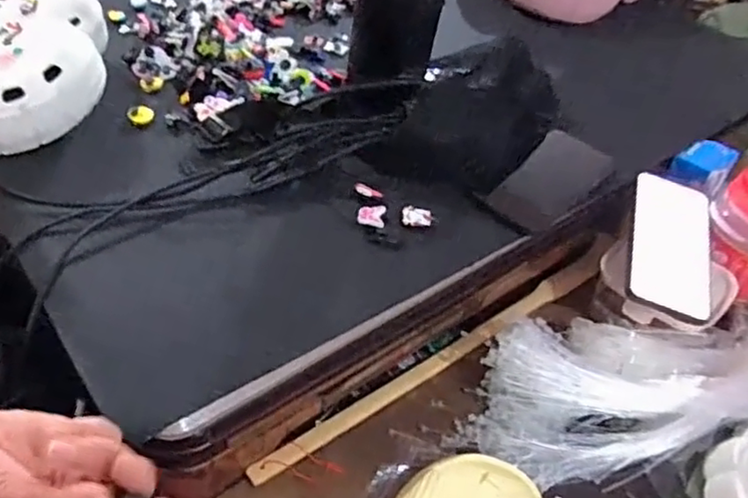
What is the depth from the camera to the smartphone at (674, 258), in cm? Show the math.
Edge pixels: (669, 180), (669, 316)
Physical span across the line of sight: about 13.1 cm
Apparent span = 316 - 180 = 136 px
Focal length: about 650 px
Depth = focal length * physical span / apparent span = 650 * 13.1 / 136 = 62.6 cm
